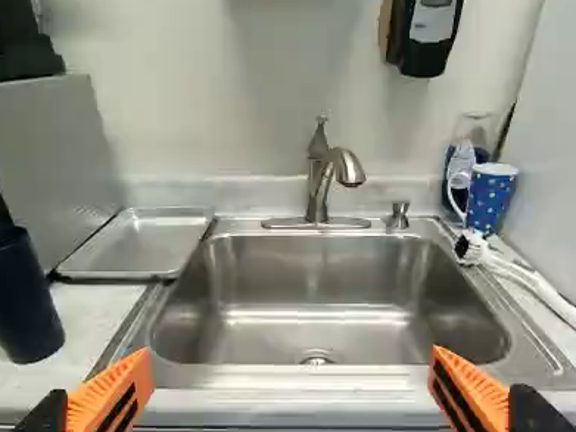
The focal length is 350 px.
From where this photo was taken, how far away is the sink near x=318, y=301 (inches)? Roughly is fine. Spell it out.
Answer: Thirty-three inches
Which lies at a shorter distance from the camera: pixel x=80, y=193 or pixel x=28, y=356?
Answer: Pixel x=28, y=356
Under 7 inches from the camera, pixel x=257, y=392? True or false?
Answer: False
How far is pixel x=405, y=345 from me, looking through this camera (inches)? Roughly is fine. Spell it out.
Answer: Twenty-nine inches
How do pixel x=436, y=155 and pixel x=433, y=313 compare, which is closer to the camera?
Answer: Pixel x=433, y=313
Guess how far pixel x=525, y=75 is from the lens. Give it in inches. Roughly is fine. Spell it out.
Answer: Thirty inches
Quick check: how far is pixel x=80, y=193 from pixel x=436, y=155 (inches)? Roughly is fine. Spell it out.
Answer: Thirty-two inches
